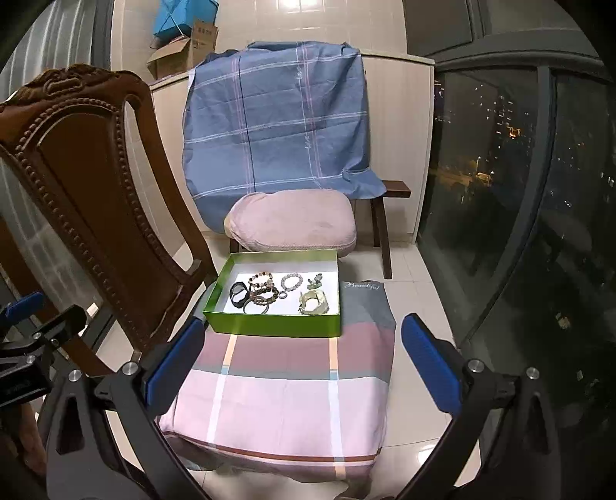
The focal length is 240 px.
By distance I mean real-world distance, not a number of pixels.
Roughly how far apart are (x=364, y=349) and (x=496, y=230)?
2.148ft

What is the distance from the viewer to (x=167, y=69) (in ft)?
3.020

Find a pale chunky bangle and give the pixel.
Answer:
[315,302]

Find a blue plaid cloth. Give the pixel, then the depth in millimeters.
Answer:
(277,119), 1023 millimeters

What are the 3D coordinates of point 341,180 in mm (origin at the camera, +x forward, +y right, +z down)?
(1096, 178, -334)

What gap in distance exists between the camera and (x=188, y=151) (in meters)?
1.040

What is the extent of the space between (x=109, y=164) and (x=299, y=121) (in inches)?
36.73

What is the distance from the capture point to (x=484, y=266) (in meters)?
0.701

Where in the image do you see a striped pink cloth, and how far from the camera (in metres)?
(285, 380), 0.381 metres

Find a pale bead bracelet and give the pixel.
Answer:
(291, 281)

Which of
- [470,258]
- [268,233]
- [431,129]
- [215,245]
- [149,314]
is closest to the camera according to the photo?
[149,314]

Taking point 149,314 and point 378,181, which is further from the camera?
point 378,181

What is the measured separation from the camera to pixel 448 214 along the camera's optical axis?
101.2 cm

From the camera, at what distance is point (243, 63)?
0.863 metres

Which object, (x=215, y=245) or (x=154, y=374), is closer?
(x=154, y=374)

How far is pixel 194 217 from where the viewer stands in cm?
149.9

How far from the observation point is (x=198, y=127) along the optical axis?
102.3 cm

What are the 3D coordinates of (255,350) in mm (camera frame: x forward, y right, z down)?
(438, -99, 203)

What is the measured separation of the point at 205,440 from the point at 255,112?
4.037ft

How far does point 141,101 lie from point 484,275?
115.5cm

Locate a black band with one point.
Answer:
[239,294]

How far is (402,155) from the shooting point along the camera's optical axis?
43.30 inches

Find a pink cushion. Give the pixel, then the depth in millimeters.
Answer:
(292,223), 687 millimeters
